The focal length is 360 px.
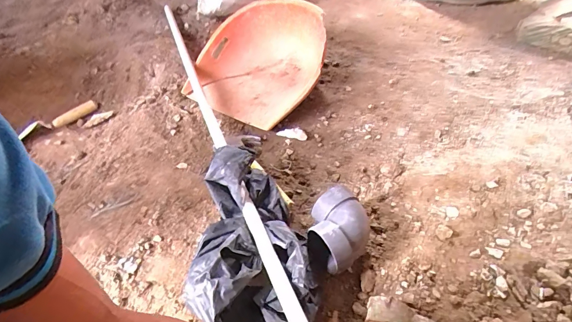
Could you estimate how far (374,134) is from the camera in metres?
0.964

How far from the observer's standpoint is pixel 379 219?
2.519ft

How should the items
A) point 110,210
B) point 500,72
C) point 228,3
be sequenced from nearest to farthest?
point 110,210 < point 500,72 < point 228,3

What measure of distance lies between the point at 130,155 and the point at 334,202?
1.810 feet

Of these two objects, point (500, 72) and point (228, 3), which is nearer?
point (500, 72)

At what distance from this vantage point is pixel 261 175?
2.446ft

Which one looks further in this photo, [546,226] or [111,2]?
[111,2]

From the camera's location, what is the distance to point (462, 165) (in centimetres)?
85.4

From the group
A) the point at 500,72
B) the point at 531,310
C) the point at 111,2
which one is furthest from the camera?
the point at 111,2

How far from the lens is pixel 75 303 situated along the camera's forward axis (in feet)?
0.835

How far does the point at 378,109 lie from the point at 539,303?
601 mm

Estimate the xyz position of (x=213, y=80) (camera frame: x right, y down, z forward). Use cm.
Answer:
(-24.7, -27.4, 123.2)

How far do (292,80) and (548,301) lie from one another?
0.861 metres

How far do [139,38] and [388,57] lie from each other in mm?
1011

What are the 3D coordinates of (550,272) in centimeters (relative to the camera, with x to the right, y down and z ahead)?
(48.3, 20.3, 66.0)

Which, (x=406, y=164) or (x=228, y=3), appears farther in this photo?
(x=228, y=3)

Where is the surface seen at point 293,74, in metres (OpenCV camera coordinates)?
(0.024, -0.284, 1.190)

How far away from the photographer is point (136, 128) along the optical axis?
3.389ft

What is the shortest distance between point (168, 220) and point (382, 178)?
500 millimetres

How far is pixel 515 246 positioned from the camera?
2.330 feet

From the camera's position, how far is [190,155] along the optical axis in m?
0.935

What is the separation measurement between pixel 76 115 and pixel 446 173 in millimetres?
1094

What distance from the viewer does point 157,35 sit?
58.57 inches
